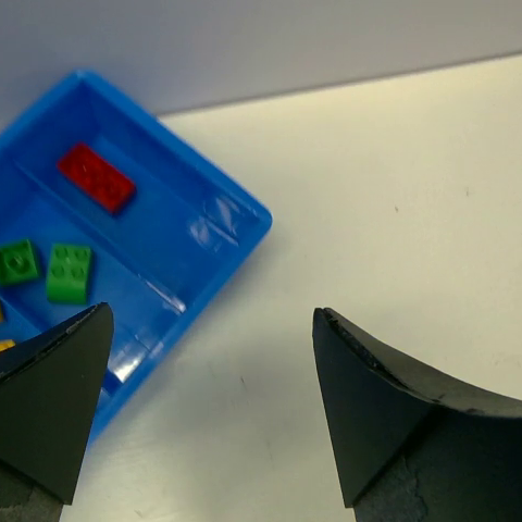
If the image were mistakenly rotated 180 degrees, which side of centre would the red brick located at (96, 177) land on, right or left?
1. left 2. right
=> 2.
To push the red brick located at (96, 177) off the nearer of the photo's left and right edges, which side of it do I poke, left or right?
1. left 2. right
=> 2.
